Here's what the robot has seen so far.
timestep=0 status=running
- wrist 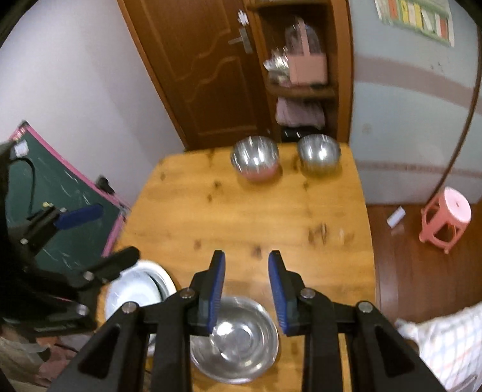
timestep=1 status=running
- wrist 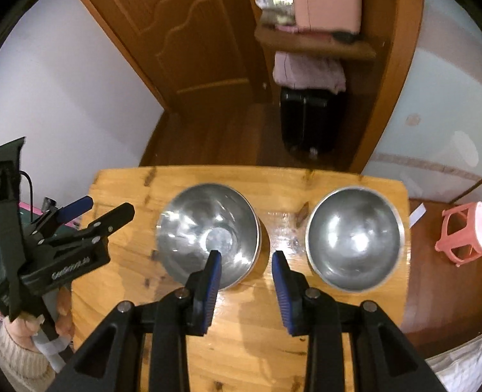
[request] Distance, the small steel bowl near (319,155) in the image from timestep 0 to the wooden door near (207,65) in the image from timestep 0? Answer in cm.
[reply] 118.4 cm
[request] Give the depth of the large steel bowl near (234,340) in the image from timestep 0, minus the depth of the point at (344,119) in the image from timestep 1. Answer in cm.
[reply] -41.5 cm
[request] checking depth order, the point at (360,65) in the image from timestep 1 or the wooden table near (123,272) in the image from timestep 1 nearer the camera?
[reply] the wooden table near (123,272) in the image from timestep 1
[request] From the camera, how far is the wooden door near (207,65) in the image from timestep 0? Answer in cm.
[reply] 117.0 cm
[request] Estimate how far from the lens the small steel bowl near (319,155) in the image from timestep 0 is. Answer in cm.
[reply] 46.5 cm
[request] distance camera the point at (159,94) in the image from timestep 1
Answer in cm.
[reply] 125.7 cm
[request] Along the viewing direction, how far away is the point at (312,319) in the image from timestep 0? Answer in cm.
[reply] 6.2 cm
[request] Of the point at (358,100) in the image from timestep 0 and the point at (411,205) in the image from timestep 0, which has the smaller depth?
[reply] the point at (358,100) in the image from timestep 0
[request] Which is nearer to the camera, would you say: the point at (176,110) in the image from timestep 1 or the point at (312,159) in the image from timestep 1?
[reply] the point at (312,159) in the image from timestep 1
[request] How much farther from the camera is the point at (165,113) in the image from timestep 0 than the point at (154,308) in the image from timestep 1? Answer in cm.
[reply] 142.4 cm
